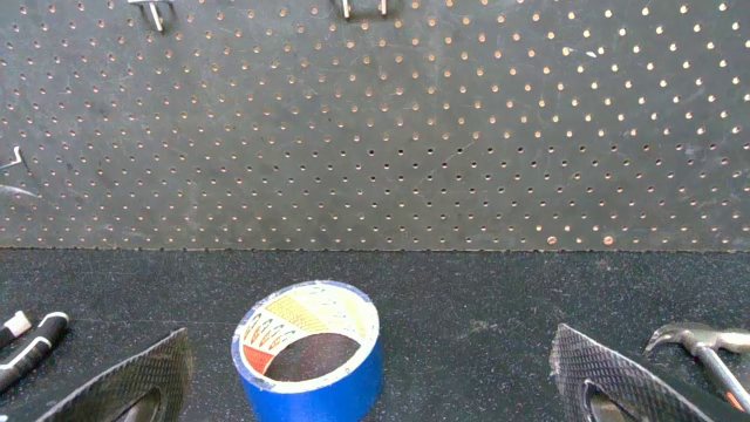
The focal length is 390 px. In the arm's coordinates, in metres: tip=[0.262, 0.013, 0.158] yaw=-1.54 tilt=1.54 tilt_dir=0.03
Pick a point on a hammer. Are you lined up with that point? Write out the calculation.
Hammer: at (701, 339)
Going straight down, the gripper lands: below the picture
Error right in the picture ~ 0.217 m
Error up in the picture ~ 0.117 m
Picture right, in the arm's axes = (cos(yaw), sin(yaw)) = (cos(-1.54), sin(-1.54)) = (0.031, -1.000)
Picture up, in the arm's axes = (-sin(yaw), cos(yaw)) = (1.000, 0.031)
Move = error right * picture right + error up * picture up = 0.217 * (0.031, -1.000) + 0.117 * (1.000, 0.031) = (0.124, -0.213) m
Goal = tip + move = (0.262, 0.013) + (0.124, -0.213) = (0.386, -0.200) m
Distance to move = sqrt(0.124**2 + (-0.213)**2) = 0.246 m
Lined up (within 0.02 m)? 0.246 >= 0.02, so no
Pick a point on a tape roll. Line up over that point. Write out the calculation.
Tape roll: at (306, 339)
Going straight down, the gripper lands: below the picture
Error right in the picture ~ -0.062 m
Error up in the picture ~ 0.137 m
Picture right, in the arm's axes = (cos(yaw), sin(yaw)) = (cos(-1.54), sin(-1.54)) = (0.031, -1.000)
Picture up, in the arm's axes = (-sin(yaw), cos(yaw)) = (1.000, 0.031)
Move = error right * picture right + error up * picture up = -0.062 * (0.031, -1.000) + 0.137 * (1.000, 0.031) = (0.135, 0.066) m
Goal = tip + move = (0.262, 0.013) + (0.135, 0.066) = (0.397, 0.079) m
Distance to move = sqrt(0.135**2 + 0.066**2) = 0.150 m
Already lined up (within 0.02 m)? 0.150 >= 0.02, so no
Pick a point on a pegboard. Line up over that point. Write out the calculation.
Pegboard: at (451, 123)
Going straight down, the gripper lands: below the picture
Error right in the picture ~ 0.060 m
Error up in the picture ~ 0.245 m
Picture right, in the arm's axes = (cos(yaw), sin(yaw)) = (cos(-1.54), sin(-1.54)) = (0.031, -1.000)
Picture up, in the arm's axes = (-sin(yaw), cos(yaw)) = (1.000, 0.031)
Move = error right * picture right + error up * picture up = 0.060 * (0.031, -1.000) + 0.245 * (1.000, 0.031) = (0.247, -0.052) m
Goal = tip + move = (0.262, 0.013) + (0.247, -0.052) = (0.509, -0.039) m
Distance to move = sqrt(0.247**2 + (-0.052)**2) = 0.252 m
Already lined up (within 0.02 m)? 0.252 >= 0.02, so no
